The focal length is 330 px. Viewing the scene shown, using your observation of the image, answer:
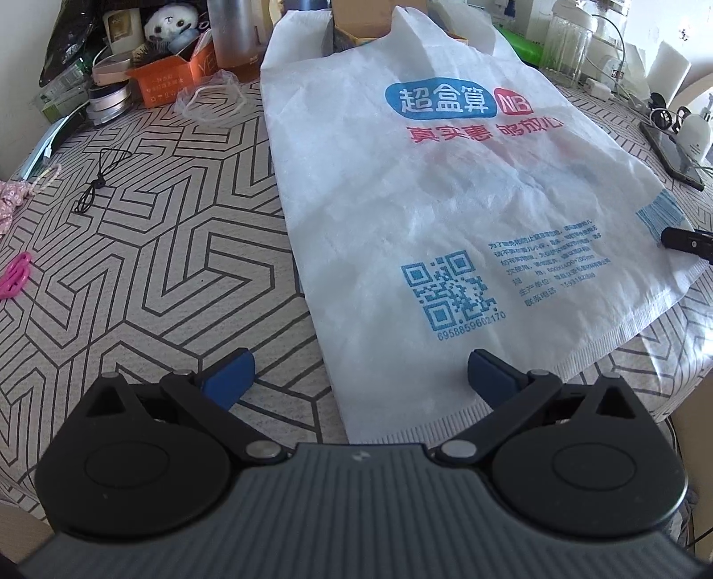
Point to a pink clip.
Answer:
(16, 276)

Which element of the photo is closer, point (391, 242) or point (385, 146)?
point (391, 242)

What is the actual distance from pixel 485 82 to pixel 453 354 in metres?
0.33

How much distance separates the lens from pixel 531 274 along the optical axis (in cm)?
18.1

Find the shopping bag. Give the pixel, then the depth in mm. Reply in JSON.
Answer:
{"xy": [445, 187], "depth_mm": 221}

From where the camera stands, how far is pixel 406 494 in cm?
4.8

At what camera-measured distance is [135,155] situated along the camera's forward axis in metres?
0.27

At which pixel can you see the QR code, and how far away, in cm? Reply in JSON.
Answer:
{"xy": [450, 292], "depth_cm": 17.2}

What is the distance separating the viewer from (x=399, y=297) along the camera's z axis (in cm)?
16.9

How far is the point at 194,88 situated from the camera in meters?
0.34

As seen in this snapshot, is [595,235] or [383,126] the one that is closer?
[595,235]

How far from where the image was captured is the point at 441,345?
15.4 cm

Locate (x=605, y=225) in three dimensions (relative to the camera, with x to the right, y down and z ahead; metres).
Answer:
(0.194, -0.039, 0.208)

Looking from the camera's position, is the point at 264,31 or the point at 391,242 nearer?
the point at 391,242

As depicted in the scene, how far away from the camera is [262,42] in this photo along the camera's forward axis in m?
0.36

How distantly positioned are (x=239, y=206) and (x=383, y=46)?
0.862 ft

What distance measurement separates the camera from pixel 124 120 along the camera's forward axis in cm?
33.6

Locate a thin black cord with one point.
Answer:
(96, 187)

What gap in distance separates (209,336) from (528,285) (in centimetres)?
18.0

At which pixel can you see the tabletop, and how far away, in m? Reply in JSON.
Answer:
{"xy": [147, 232], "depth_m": 0.206}

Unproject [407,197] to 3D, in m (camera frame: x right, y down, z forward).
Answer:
(0.032, -0.051, 0.213)

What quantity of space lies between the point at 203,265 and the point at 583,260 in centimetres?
24.5
